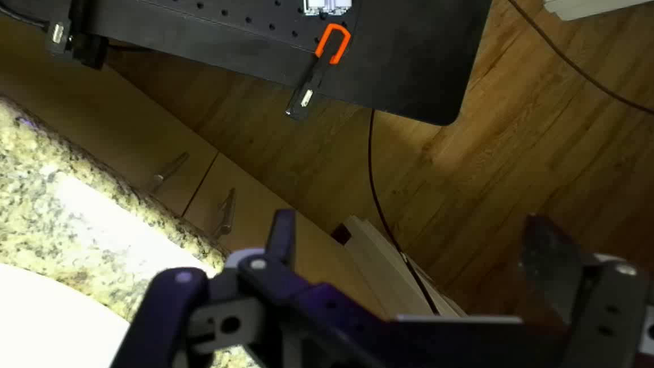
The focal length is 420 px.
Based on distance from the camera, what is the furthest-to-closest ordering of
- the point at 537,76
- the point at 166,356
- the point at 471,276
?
the point at 471,276, the point at 537,76, the point at 166,356

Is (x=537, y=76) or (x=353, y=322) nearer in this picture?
(x=353, y=322)

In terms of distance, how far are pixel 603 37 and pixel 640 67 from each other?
0.548 ft

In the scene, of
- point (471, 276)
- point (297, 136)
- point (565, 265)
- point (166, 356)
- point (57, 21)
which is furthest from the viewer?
point (471, 276)

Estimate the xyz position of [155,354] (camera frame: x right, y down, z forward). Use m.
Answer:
(-0.033, 0.033, 0.082)

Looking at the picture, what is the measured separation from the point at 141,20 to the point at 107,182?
0.16m

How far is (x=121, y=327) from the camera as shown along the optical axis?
0.39 metres

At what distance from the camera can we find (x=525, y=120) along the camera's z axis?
1265mm

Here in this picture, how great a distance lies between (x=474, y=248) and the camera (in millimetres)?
1324

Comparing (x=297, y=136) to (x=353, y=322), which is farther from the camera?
(x=297, y=136)

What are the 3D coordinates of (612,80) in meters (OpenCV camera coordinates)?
(0.899, -0.325, 1.291)

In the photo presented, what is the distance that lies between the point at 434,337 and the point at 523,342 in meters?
0.02

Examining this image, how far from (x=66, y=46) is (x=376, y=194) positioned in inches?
37.11

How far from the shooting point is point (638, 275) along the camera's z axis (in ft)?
0.37

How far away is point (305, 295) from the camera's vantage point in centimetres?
9.5

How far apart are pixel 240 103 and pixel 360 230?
18.82 inches

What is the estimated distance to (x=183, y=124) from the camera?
41.46 inches

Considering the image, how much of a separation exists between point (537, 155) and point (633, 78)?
394 millimetres

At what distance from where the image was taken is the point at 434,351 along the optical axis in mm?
79

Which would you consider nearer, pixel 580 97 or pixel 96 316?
pixel 96 316

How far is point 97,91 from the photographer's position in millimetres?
793

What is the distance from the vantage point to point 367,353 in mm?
77

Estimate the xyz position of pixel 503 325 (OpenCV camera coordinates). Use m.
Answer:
(0.041, 0.033, 0.096)
